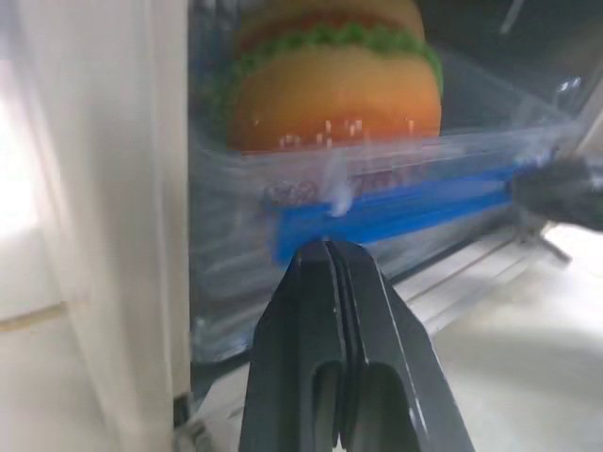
Less than 6 inches between the lens and point [564, 296]?
Answer: no
Tell me how much more distant point [538, 321] is than point [104, 256].
Answer: 6.1 inches
Using depth, how far is point [183, 233] from point [491, 417]?
Answer: 6.8 inches
Could you tell me how far apart point [538, 321] and point [158, 149] really are?
Answer: 9.6 inches
is the camera less than 3.1 inches away from point [158, 149]
Answer: yes
I'm wondering how far point [564, 296] is from point [89, 190].
Answer: 11.2 inches
Camera-to-point [183, 233] range?
Answer: 3.0 inches
Can you tell how far point [491, 417] is from the camera?
Answer: 6.8 inches
